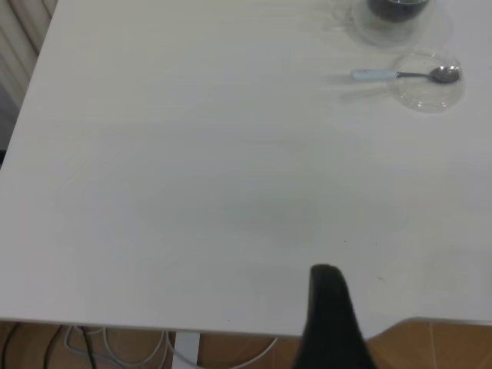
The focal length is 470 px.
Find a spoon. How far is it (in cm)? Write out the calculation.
Pixel: (443, 74)
Edges: (351, 74), (459, 74)
Apparent size = 459 - 351 = 108 px
Actual size ≈ 12.7 cm
Distance from the camera = focal length × actual size / apparent size = 470 × 12.7 / 108 = 55.3 cm
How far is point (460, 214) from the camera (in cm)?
49.4
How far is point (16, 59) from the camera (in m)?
0.71
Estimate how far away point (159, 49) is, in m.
0.59
